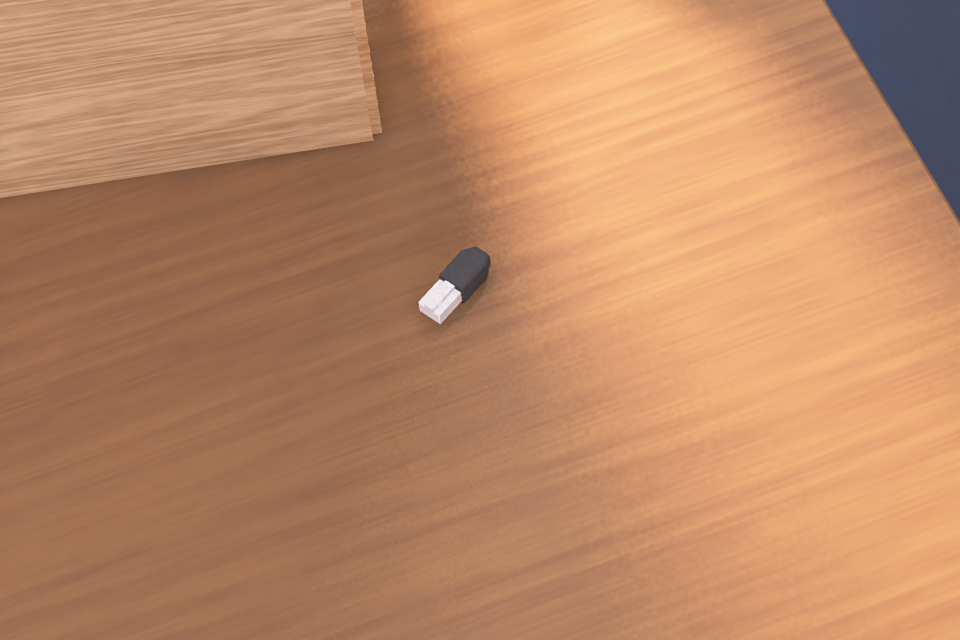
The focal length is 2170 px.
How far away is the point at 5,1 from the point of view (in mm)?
874

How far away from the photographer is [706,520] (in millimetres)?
880

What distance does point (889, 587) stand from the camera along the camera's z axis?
86.0 cm

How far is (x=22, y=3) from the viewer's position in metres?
0.876

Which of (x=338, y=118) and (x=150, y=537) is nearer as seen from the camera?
(x=150, y=537)

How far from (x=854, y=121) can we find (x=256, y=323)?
283 millimetres

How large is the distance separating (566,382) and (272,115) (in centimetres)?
17.9

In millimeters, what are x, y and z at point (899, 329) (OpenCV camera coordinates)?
(178, 4, 922)

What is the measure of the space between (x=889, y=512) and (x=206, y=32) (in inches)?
13.53

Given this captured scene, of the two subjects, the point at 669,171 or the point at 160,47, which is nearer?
the point at 160,47

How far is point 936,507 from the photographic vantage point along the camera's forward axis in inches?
34.54

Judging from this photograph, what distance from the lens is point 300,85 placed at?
0.946 m

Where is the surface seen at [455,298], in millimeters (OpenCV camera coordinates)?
(-10, -9, 931)

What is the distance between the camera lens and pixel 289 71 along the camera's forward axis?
93.7 cm

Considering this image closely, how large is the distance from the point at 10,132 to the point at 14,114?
1.3 centimetres

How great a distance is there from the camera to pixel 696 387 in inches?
35.94

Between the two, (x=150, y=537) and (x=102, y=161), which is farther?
(x=102, y=161)

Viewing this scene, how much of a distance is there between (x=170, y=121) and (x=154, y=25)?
65mm

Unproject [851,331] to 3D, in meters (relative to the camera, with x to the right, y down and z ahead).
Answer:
(0.158, 0.005, 0.923)

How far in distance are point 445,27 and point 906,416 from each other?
28.9 centimetres

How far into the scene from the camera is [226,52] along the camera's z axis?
0.920m
